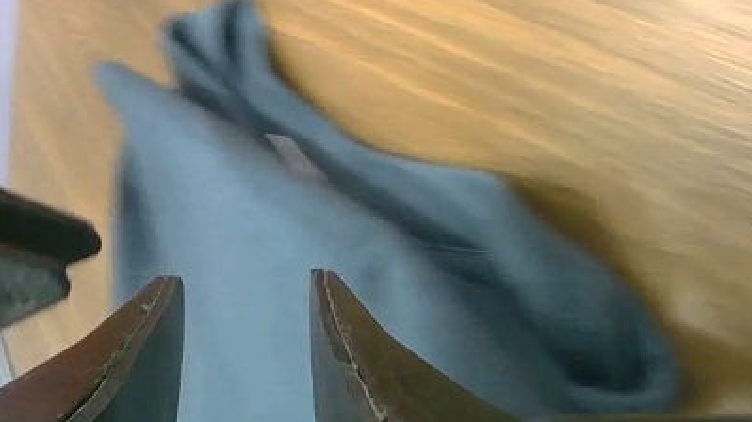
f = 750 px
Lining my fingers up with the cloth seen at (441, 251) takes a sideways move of 49 millimetres right.
